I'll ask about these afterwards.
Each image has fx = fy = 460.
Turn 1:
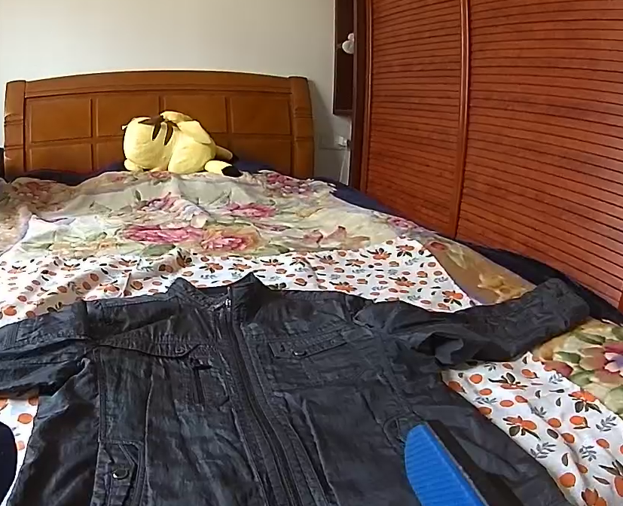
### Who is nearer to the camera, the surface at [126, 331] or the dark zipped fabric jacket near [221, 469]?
the dark zipped fabric jacket near [221, 469]

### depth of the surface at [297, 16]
2106 millimeters

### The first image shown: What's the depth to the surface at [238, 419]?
470 millimeters

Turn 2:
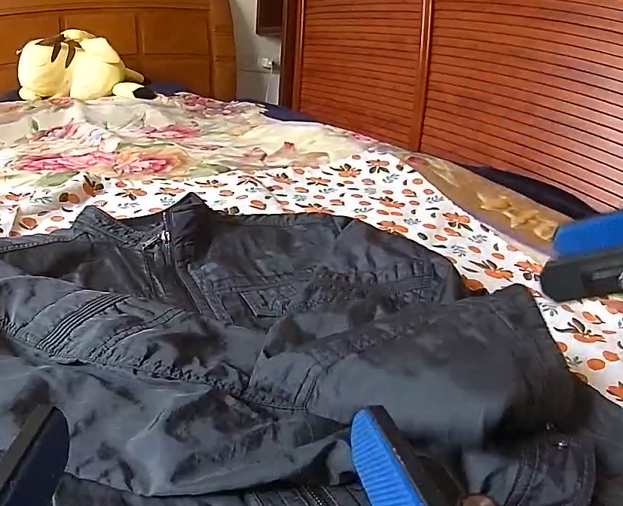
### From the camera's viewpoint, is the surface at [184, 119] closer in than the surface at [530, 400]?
nope

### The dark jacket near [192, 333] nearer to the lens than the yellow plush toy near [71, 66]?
yep

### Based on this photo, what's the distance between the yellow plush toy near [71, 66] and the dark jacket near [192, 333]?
1400 millimeters

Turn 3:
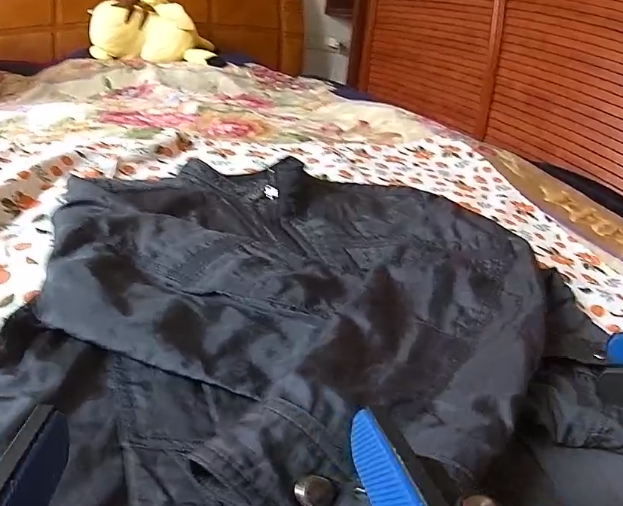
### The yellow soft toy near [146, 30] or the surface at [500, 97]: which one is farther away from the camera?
the yellow soft toy near [146, 30]

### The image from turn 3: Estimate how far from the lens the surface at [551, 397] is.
253 millimeters

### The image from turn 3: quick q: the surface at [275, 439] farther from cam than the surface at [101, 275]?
nope

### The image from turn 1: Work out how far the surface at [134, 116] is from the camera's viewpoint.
1866 millimeters

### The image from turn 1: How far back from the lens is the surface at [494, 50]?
1155 millimeters

